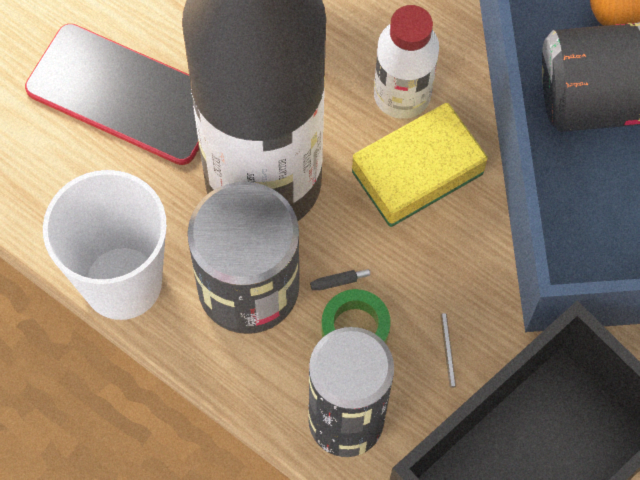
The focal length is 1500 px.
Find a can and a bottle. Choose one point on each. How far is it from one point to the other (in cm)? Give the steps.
Can: pixel (245, 256), depth ~ 98.9 cm
Bottle: pixel (406, 63), depth ~ 107.7 cm
Offset in the image plane ~ 17.6 cm
Depth offset = 107.7 - 98.9 = 8.8 cm
Total distance = sqrt(offset in the image plane**2 + depth offset**2) = sqrt(17.6**2 + 8.8**2) = 19.7 cm
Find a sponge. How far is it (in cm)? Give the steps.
Position in the image: (419, 164)
Edge pixels: (367, 193), (471, 134)
Apparent span = sqrt((471 - 367)**2 + (193 - 134)**2) = 120 px
Physical span ~ 8.8 cm
Distance = focal length * physical span / apparent span = 1500 * 8.8 / 120 = 110.0 cm
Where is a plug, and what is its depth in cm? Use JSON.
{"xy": [338, 279], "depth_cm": 109.2}
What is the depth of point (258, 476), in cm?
180.4
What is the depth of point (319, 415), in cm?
97.9
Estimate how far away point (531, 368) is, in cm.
104.7
